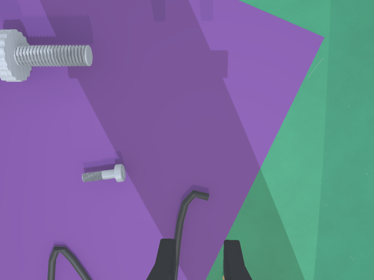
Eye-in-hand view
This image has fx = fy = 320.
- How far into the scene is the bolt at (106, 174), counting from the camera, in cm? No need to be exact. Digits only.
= 27
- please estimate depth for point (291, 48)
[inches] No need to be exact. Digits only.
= 10
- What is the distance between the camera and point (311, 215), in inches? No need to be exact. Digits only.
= 11
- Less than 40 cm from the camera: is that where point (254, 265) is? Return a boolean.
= True
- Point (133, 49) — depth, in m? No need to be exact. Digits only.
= 0.26
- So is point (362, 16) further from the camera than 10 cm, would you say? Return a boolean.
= True
